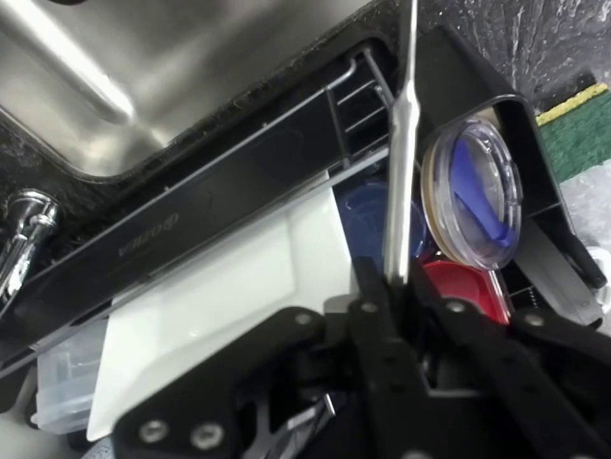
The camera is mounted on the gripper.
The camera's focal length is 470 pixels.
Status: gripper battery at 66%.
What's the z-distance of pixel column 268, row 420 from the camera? 10.7 centimetres
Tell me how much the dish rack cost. I can't tell the dish rack's price from a photo.
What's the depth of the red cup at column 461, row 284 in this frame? 31.8 centimetres
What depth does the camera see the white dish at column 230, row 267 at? 29.5 centimetres
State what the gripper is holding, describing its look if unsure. A shiny, slender metal utensil
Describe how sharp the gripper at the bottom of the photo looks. Slightly blurry
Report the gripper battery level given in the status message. The gripper battery is at 66%.
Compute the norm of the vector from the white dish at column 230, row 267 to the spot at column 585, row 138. 35.6 centimetres
